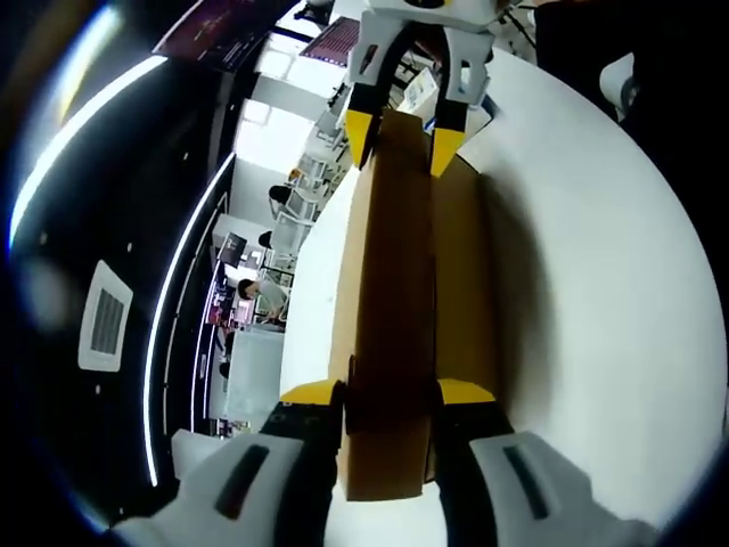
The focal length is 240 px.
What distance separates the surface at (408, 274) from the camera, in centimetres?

13.1 cm

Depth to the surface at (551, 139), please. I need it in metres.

0.173 m

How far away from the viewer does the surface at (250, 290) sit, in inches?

95.3 in

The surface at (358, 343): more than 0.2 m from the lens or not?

No

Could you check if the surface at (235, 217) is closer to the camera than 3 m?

No

